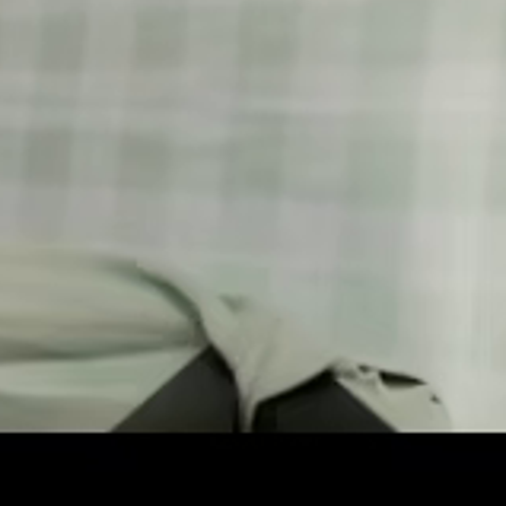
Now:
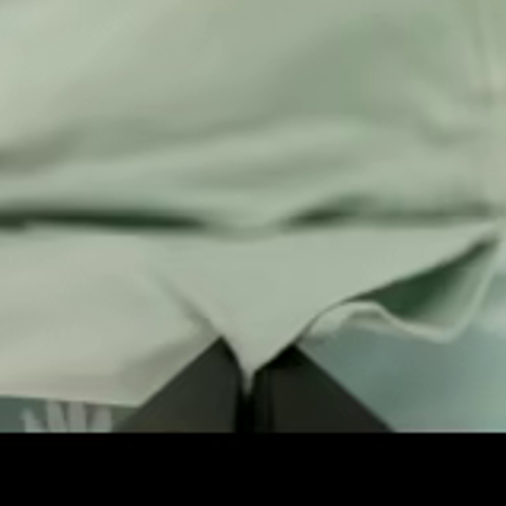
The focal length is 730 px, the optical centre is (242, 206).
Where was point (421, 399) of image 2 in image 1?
out of view
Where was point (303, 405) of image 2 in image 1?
on the gripper
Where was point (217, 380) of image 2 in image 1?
on the gripper
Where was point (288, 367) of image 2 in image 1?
on the gripper
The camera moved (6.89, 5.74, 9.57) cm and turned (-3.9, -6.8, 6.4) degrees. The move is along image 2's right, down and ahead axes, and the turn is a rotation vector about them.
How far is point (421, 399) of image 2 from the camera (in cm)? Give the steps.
Same point in image 1: out of view, so can't triangulate
Depth ≈ 29.6 cm
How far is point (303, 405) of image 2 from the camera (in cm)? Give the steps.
Same point in image 1: it moves with the camera, so can't triangulate
Depth ≈ 14.3 cm
